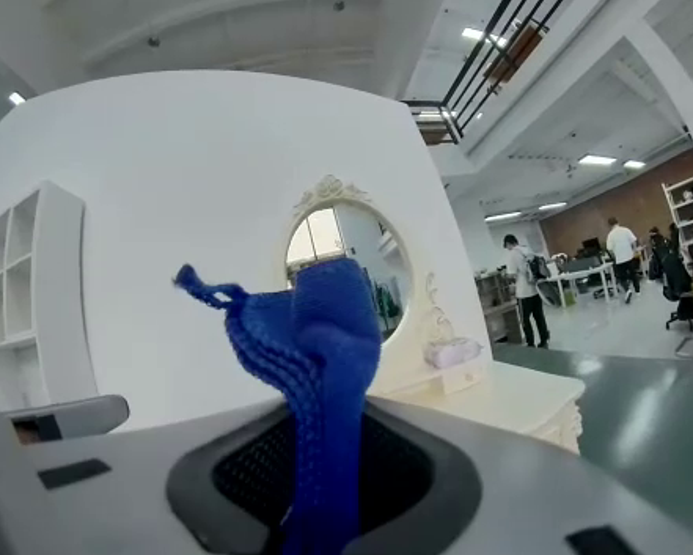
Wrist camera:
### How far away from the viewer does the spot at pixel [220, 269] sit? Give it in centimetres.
75.5 cm

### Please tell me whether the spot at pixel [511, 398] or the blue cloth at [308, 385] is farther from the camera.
the spot at pixel [511, 398]

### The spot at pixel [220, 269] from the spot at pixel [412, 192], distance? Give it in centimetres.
79.7 cm

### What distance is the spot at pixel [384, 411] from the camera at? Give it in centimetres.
8.4 cm

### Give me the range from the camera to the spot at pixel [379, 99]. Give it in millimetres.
1019 mm

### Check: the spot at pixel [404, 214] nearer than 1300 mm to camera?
yep

